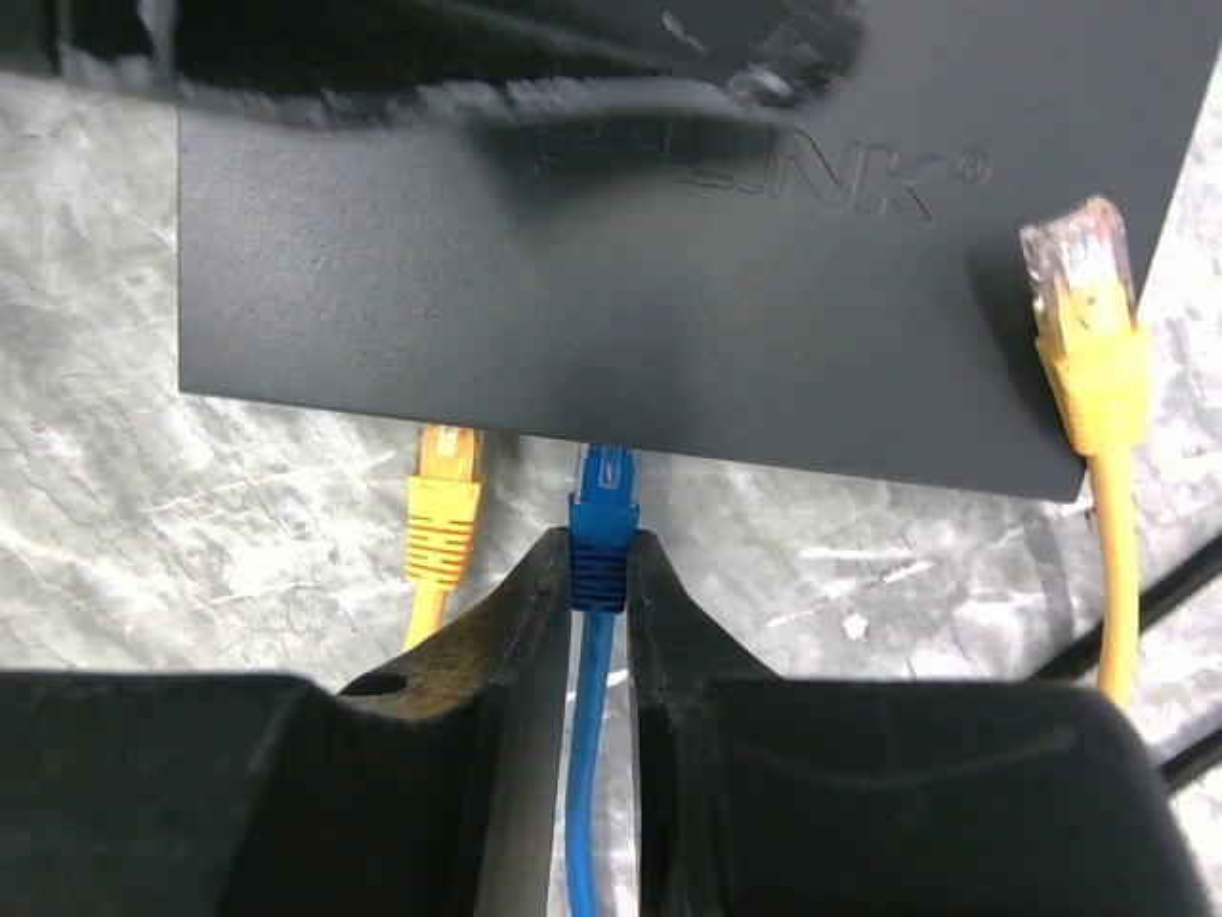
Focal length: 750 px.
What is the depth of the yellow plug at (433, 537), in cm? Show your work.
Physical size: about 1.2 cm
Edges: (406, 536), (471, 539)
Apparent size = sqrt((471 - 406)^2 + (539 - 536)^2) = 65 px
Distance from the camera = focal length * physical size / apparent size = 750 * 1.2 / 65 = 13.8 cm
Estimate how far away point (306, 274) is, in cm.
11.8
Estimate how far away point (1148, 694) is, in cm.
18.3
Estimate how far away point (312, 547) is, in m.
0.158
